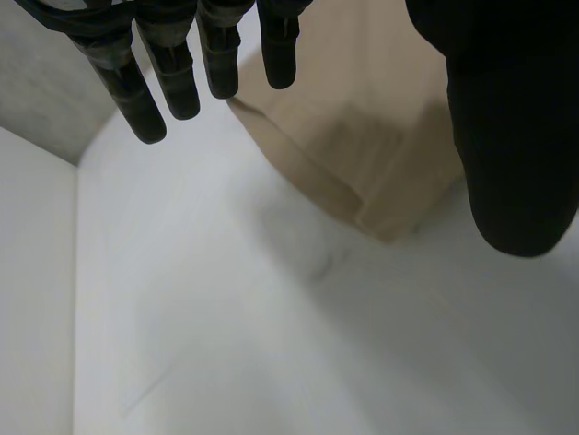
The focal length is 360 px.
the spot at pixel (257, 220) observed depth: 10.1 in
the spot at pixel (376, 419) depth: 6.0 in
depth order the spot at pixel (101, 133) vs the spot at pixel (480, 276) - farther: The spot at pixel (101, 133)
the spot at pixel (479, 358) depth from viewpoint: 5.5 in
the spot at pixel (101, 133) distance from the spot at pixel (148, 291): 17.6 in
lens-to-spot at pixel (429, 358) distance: 5.9 in
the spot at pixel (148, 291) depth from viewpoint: 12.2 in
